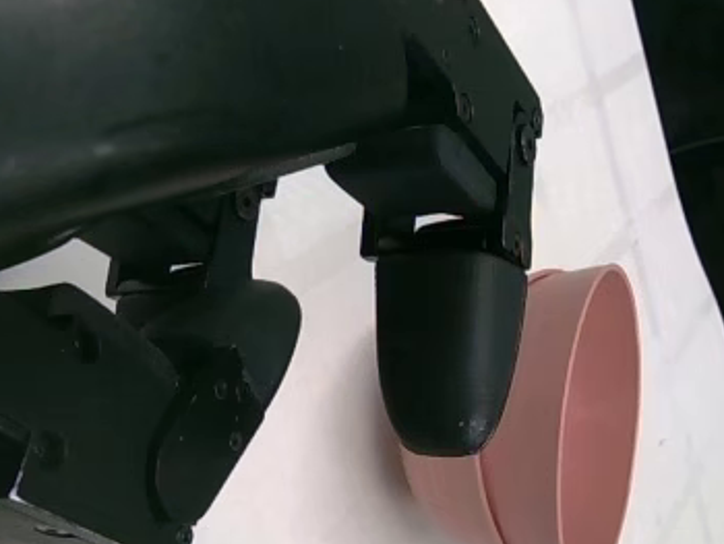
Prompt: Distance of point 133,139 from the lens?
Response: 6.9 centimeters

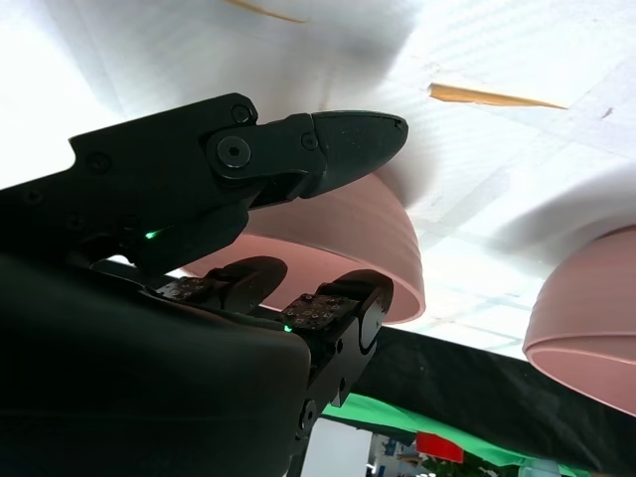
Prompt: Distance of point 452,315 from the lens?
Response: 39.5 centimeters

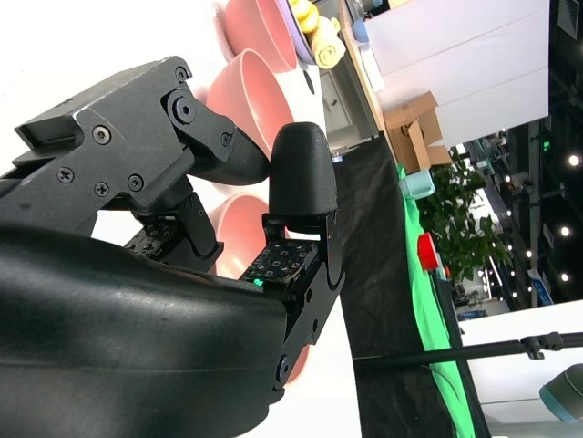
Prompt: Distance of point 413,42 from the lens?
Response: 209.1 centimeters

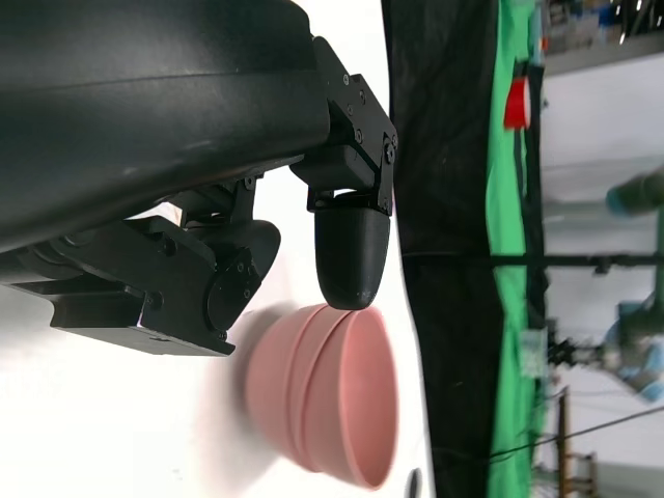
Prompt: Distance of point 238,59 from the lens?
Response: 7.1 centimeters

